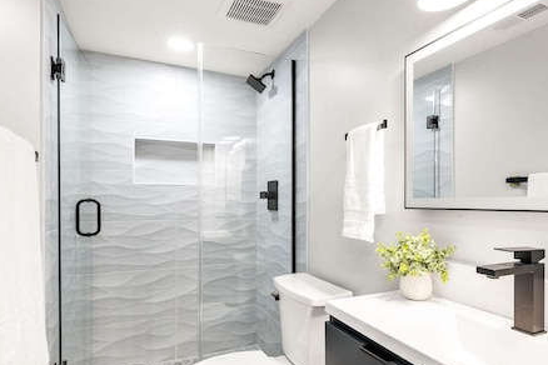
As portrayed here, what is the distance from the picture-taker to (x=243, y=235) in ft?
7.97

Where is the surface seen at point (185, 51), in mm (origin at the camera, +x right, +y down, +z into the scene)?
(-636, -945, 2703)

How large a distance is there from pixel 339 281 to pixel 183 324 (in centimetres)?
161

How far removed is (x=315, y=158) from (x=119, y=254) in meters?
1.72

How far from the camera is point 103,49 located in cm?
273

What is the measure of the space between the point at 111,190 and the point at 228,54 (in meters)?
1.35

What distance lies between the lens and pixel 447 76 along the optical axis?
1254mm

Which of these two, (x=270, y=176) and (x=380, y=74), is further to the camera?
(x=270, y=176)

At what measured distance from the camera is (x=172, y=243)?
287 centimetres

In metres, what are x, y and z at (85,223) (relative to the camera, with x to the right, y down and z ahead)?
(-1.36, 0.30, 2.64)

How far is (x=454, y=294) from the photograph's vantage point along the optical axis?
1.17m

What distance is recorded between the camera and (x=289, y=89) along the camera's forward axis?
2.41m

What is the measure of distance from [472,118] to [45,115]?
6.11 feet

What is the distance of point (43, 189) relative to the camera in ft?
5.56

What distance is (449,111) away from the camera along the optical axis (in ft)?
4.09

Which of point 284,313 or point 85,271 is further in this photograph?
point 85,271

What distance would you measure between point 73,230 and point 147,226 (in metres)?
0.57

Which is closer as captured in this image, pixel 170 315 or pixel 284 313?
pixel 284 313

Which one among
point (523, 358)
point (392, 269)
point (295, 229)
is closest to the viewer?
point (523, 358)

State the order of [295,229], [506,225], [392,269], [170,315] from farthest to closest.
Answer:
[170,315] > [295,229] > [392,269] > [506,225]

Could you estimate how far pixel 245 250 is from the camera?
2443 millimetres

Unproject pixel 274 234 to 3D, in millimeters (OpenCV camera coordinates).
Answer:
(8, 363, 2417)

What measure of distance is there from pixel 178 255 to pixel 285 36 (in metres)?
1.83
